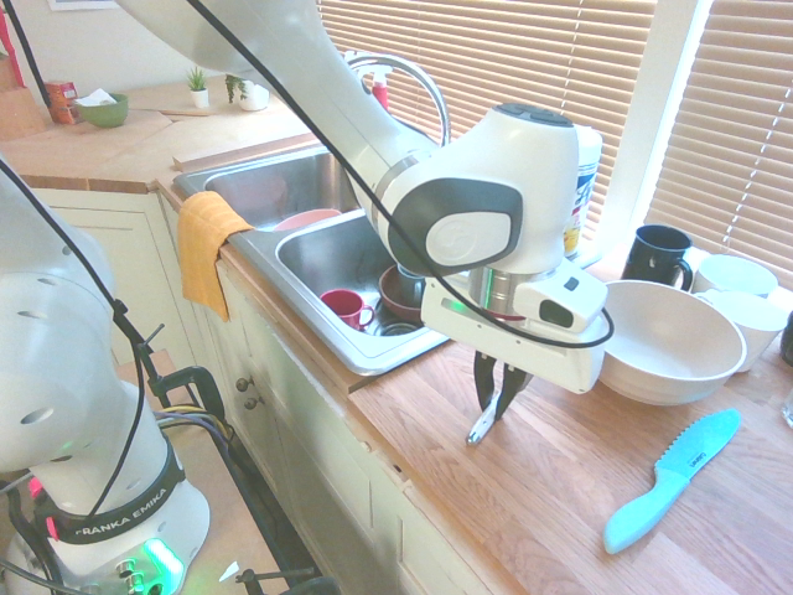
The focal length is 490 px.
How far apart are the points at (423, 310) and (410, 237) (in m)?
0.20
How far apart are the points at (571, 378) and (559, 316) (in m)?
0.08
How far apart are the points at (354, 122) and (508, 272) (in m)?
0.19
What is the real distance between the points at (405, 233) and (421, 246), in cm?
1.5
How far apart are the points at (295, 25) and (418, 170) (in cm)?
12.8
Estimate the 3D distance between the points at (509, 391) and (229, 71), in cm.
40.7
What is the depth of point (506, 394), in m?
0.55
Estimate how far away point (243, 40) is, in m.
0.28
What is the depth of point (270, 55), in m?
0.31
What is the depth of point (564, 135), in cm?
37.6
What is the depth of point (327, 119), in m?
0.42
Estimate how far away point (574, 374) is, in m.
0.47
